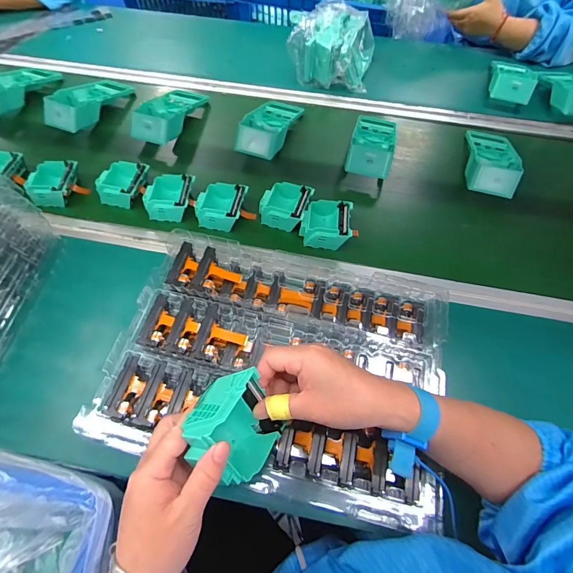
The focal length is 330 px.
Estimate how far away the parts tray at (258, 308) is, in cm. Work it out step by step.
Edge pixels: (71, 421), (445, 501)
Real size ~ 46.2 cm
Size in the image = sqrt((445 - 71)**2 + (501 - 421)**2) = 382 px
Distance = focal length * real size / size in the image = 330 * 46.2 / 382 = 39.9 cm
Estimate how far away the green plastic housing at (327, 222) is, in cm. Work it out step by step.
Edge pixels: (298, 233), (357, 233)
Real size ~ 9.7 cm
Size in the image = 357 - 298 = 59 px
Distance = focal length * real size / size in the image = 330 * 9.7 / 59 = 54.3 cm
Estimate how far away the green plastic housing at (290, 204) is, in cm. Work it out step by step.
Edge pixels: (292, 183), (272, 228)
Real size ~ 8.4 cm
Size in the image = sqrt((292 - 272)**2 + (228 - 183)**2) = 49 px
Distance = focal length * real size / size in the image = 330 * 8.4 / 49 = 56.6 cm
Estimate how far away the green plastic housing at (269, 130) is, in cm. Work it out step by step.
Edge pixels: (281, 102), (248, 154)
Real size ~ 12.5 cm
Size in the image = sqrt((281 - 248)**2 + (154 - 102)**2) = 62 px
Distance = focal length * real size / size in the image = 330 * 12.5 / 62 = 66.5 cm
